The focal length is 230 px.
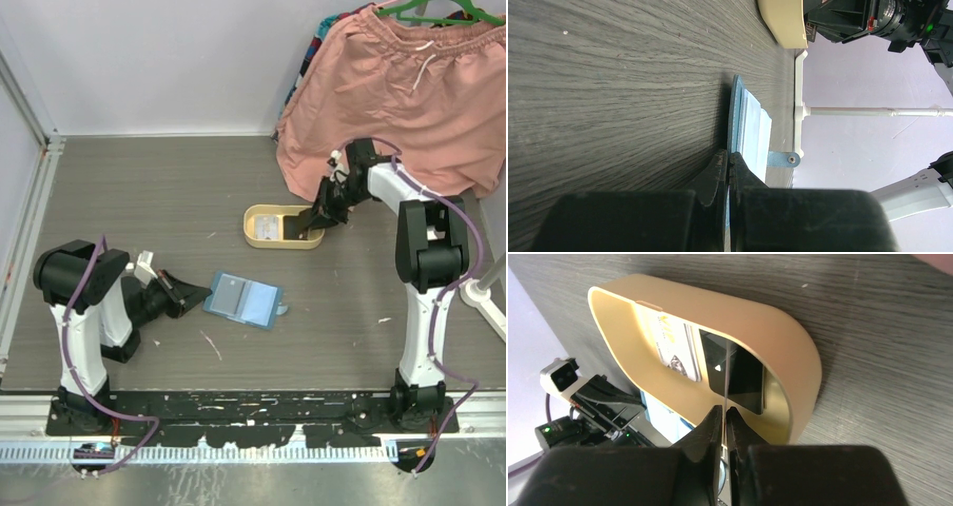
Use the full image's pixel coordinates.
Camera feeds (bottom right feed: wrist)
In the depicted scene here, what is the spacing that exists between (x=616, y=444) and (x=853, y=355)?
636mm

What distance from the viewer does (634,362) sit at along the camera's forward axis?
0.23 meters

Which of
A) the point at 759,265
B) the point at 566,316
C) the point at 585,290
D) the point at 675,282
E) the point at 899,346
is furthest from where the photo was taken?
the point at 566,316

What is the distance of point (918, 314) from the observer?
8.7 cm

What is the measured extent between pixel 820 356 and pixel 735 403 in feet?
0.27

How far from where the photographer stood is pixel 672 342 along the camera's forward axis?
0.20 meters

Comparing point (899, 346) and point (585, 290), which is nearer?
point (899, 346)

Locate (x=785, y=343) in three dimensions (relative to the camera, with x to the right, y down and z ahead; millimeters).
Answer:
(26, -18, 102)

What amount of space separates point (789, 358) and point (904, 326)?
47mm

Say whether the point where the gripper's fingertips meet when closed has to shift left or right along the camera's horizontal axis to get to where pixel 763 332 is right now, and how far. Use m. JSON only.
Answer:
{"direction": "right", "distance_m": 0.019}

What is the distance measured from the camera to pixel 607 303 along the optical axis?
0.19 m

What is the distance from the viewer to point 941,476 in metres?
0.12

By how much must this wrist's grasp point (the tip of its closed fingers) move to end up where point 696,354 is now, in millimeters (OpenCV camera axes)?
(-24, -42, 43)

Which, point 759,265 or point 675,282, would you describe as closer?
point 759,265

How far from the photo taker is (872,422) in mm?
126

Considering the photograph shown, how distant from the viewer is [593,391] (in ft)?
1.26

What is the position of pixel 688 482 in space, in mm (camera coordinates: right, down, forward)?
(-8, 20, 45)

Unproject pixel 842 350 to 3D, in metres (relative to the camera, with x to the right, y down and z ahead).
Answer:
(0.058, -0.016, 0.115)

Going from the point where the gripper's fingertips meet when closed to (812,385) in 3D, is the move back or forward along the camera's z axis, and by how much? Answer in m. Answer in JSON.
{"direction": "back", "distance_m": 0.036}

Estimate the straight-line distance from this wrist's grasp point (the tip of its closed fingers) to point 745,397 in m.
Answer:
0.03

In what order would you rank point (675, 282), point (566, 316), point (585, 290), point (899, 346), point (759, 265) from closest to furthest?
1. point (899, 346)
2. point (759, 265)
3. point (675, 282)
4. point (585, 290)
5. point (566, 316)

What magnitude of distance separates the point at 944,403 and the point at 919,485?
0.06 m

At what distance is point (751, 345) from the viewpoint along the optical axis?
94 millimetres

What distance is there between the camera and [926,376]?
97mm

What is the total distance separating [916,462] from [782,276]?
0.407ft

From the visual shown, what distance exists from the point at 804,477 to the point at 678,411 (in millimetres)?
177

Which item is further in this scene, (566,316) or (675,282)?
(566,316)
